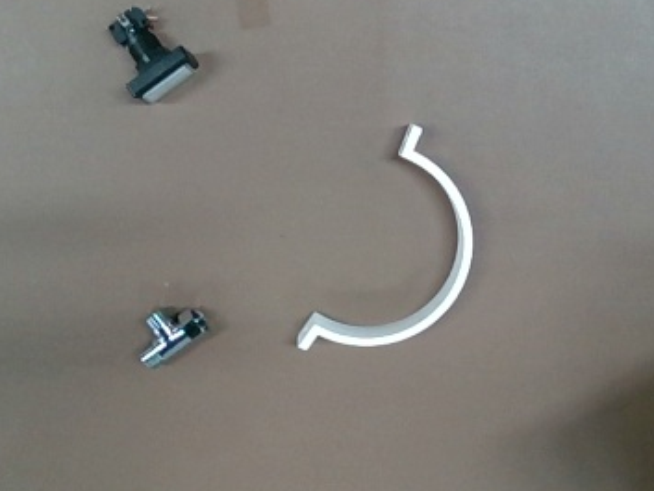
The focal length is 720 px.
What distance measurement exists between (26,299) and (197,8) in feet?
0.880

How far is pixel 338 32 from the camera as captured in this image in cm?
54.3

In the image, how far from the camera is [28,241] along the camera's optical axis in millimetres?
567

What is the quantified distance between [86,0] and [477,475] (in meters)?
0.497

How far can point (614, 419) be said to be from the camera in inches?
23.94

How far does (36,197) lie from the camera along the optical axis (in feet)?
1.839

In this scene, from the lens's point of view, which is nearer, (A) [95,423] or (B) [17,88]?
(B) [17,88]

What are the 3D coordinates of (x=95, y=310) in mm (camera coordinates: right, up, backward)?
(-188, -53, -579)

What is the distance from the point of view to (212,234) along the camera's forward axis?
570 millimetres

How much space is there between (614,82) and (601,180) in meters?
0.076

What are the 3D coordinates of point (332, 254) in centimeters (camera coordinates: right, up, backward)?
(0.4, -0.8, -57.5)

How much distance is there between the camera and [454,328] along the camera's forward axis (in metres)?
0.590

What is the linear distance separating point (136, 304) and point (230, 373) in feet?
0.313

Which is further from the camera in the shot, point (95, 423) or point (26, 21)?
point (95, 423)

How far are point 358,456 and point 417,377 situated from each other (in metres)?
0.086

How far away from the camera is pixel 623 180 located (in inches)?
22.43

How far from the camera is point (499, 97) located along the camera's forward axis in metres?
0.555

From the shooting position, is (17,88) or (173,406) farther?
(173,406)

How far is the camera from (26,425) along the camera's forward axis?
59.7cm

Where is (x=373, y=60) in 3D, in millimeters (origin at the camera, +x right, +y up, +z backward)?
(35, 141, -547)

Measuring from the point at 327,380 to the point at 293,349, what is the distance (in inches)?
1.53
